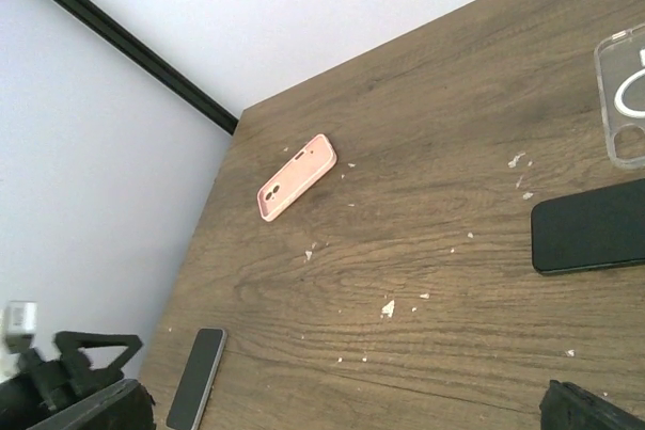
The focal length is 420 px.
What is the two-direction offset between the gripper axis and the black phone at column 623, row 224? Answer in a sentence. The sideways and vertical offset from the gripper's axis to the black phone at column 623, row 224 is 0.22 metres to the right and 0.04 metres down.
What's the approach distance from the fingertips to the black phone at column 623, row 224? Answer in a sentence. That'd be 0.23 metres.
